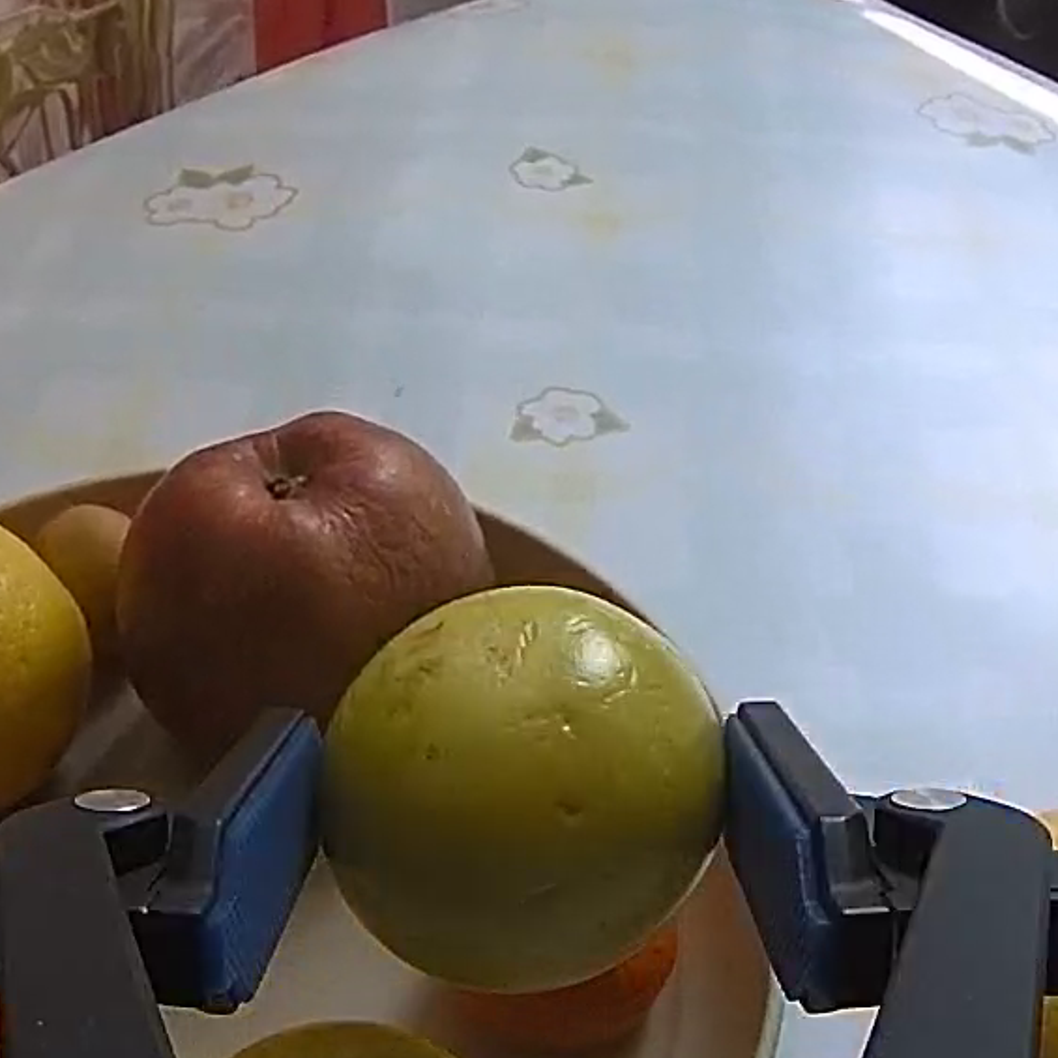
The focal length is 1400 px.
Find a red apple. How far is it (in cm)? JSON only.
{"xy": [279, 558], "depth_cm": 21.6}
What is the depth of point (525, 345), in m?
0.35
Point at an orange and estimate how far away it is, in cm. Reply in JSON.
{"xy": [602, 1015], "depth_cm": 19.1}
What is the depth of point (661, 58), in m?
0.48
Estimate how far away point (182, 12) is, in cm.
79.1
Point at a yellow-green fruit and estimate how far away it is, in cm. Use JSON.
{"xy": [517, 796], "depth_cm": 12.6}
